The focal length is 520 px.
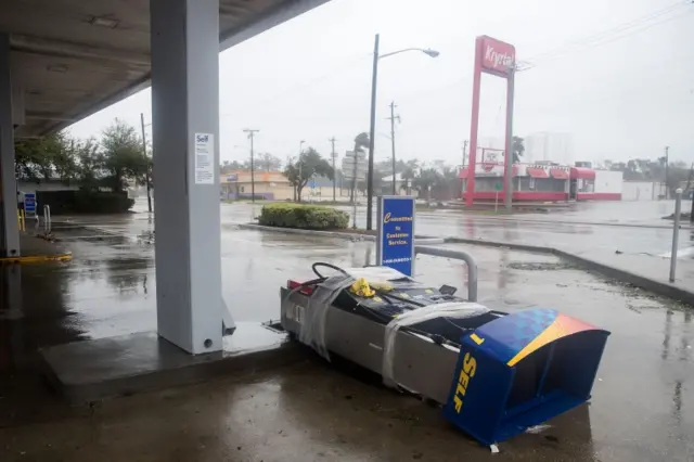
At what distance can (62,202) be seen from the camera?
38125 mm

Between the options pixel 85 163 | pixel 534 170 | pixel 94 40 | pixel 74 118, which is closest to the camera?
pixel 94 40

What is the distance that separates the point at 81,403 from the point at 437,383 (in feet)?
8.43

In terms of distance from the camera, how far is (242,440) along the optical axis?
3.30m

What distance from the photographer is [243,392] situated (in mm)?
4094

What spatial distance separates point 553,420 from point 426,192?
67.9 meters

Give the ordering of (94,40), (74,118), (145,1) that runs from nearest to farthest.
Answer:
(145,1), (94,40), (74,118)

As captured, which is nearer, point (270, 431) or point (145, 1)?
point (270, 431)

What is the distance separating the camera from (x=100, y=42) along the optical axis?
866cm

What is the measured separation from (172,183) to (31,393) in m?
1.96

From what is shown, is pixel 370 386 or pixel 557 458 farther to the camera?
pixel 370 386

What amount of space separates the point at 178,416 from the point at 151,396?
0.46m

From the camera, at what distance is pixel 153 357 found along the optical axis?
4348 millimetres

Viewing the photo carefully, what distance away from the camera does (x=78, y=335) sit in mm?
5598

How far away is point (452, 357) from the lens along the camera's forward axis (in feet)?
11.2

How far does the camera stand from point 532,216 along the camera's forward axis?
116 feet

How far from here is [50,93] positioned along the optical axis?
43.9 ft

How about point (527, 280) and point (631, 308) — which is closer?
point (631, 308)

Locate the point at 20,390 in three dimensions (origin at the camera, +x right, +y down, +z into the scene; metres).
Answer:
(-2.54, 1.24, 4.01)

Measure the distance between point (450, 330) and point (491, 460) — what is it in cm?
111

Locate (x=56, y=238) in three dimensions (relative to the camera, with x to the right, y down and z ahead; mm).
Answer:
(-9589, 233, 17062)

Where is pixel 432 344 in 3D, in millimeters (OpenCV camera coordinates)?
(584, 778, 3543)

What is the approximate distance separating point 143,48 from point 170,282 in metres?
5.99
